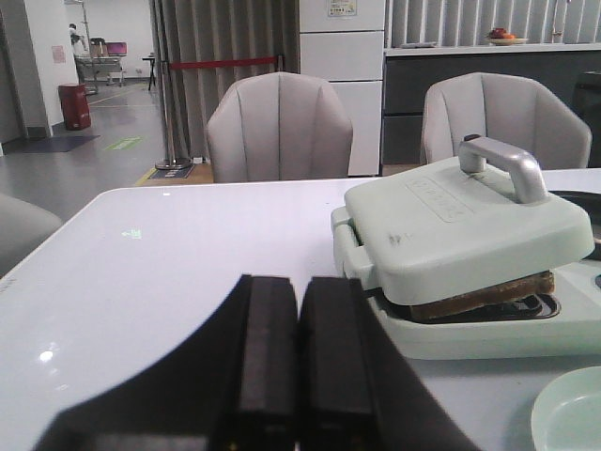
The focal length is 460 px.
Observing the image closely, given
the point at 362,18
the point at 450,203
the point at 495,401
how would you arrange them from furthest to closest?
the point at 362,18, the point at 450,203, the point at 495,401

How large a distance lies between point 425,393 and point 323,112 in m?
1.517

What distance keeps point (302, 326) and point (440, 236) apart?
302 millimetres

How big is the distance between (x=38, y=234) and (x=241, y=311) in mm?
727

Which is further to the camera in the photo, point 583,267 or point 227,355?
point 583,267

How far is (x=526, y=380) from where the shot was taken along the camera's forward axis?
0.377 metres

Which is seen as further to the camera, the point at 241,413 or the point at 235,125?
the point at 235,125

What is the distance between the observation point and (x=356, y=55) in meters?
3.169

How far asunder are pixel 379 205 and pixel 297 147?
1.155 meters

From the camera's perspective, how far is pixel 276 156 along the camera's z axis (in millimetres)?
1633

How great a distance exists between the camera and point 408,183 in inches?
19.99

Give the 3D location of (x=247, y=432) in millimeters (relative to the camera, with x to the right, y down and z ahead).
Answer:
(-8, 35, 70)

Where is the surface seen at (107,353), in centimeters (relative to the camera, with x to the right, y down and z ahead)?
(-17.8, 13.7, 42.7)

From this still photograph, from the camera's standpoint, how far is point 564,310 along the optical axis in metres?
0.369

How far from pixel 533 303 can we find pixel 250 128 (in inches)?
51.53

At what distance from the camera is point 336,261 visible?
0.482 metres

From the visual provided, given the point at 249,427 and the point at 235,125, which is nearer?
the point at 249,427

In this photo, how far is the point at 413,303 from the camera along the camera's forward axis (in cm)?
34.8

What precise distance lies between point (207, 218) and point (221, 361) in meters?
0.687

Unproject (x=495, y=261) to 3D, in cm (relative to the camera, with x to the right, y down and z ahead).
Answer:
(14.4, 4.2, 34.4)

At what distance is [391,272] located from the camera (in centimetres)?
35.4

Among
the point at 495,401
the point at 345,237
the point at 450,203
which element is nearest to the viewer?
the point at 495,401

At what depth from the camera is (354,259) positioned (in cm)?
40.4
